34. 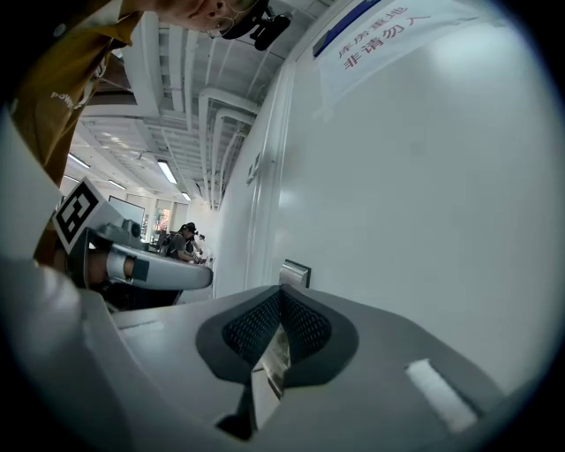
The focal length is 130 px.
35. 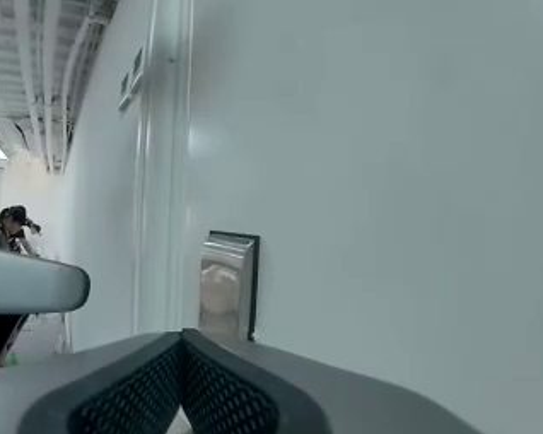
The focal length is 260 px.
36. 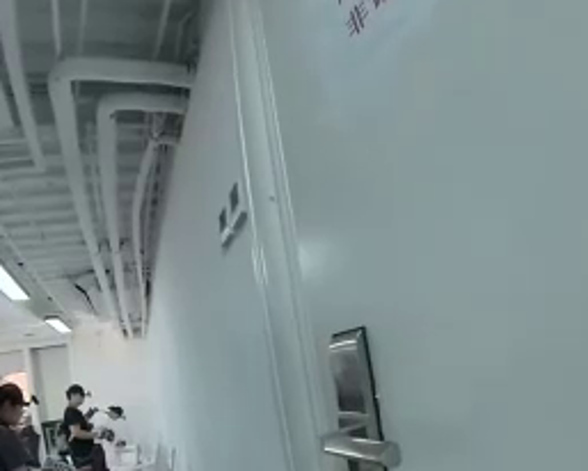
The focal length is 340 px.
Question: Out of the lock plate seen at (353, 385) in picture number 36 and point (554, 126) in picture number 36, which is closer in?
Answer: Point (554, 126) in picture number 36

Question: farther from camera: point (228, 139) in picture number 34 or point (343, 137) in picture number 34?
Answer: Point (228, 139) in picture number 34

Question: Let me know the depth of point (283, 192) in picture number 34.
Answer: About 31.1 cm

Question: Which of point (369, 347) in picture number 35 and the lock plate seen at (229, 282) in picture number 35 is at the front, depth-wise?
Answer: Point (369, 347) in picture number 35

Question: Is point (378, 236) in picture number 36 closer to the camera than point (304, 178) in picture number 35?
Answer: No

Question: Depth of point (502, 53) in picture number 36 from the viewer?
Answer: About 24.8 cm

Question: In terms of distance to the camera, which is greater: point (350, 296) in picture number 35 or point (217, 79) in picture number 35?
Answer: Point (217, 79) in picture number 35

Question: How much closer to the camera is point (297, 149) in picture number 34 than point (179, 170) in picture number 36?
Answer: 122.8 cm

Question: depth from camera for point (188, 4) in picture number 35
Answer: About 36.2 cm

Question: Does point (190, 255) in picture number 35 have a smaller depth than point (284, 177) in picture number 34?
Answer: Yes

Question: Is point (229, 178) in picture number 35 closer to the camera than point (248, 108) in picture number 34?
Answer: Yes

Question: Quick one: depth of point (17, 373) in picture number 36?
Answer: About 408.0 cm

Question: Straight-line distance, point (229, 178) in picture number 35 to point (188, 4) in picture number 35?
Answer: About 37.0 cm

